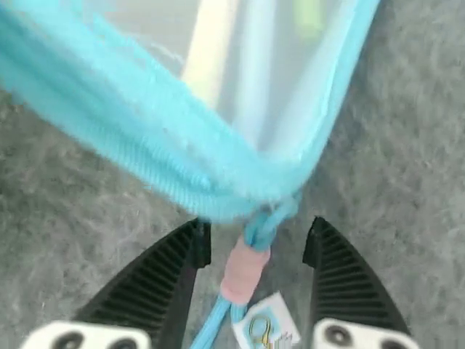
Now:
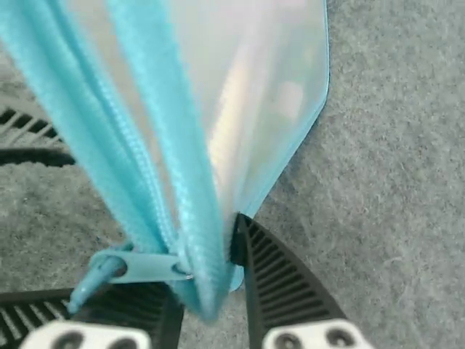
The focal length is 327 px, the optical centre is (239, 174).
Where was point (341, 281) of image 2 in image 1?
[389, 257]
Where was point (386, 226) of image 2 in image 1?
[453, 184]
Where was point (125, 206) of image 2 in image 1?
moved
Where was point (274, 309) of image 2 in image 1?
on the gripper
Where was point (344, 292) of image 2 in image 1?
[393, 270]
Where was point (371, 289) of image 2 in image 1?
[428, 266]
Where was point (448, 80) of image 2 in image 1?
out of view
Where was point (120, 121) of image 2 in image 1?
moved
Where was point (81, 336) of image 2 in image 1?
on the gripper
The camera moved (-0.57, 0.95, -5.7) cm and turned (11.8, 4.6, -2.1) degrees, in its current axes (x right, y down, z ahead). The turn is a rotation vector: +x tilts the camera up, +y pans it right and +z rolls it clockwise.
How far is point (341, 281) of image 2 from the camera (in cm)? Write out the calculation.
Same point in image 1: (389, 257)
Lens distortion: small
Corrected for the turn = (389, 257) rotated by (-11.8, -4.6, 2.1) degrees = (364, 335)
Parallax in y = 335 - 281 = 54 px
Pixels from centre = 335 - 174 = 161 px
Depth = (focal length · move down - pixels from centre · move ahead) / parallax = (327 · 0.95 - 161 · (-5.7)) / 54 = (310.65 - (-917.7)) / 54 = 1228.35 / 54 = 22.7 cm
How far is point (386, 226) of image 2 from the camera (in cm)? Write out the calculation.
Same point in image 1: (453, 184)
Lens distortion: small
Corrected for the turn = (453, 184) rotated by (-11.8, -4.6, 2.1) degrees = (421, 258)
Parallax in x = 421 - 386 = 35 px
Pixels from centre = 421 - 239 = 182 px
Depth = (focal length · move right - pixels from centre · move ahead) / parallax = (327 · (-0.57) - 182 · (-5.7)) / 35 = (-186.39 - (-1037.4)) / 35 = 851.01 / 35 = 24.3 cm
